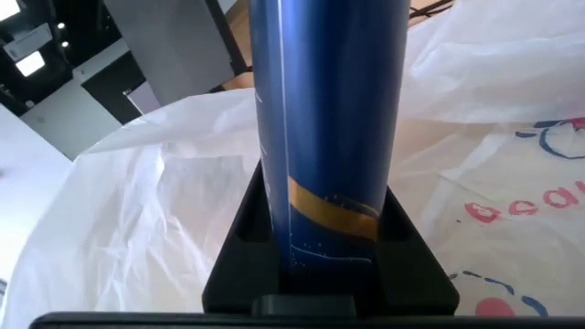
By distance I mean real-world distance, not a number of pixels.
Going straight from point (484, 61) to point (482, 233) covers 11 centimetres.
Out of point (536, 290) and point (439, 66), the one further from the camera is point (439, 66).
The image puts point (569, 242) at a depth of 16 centimetres.
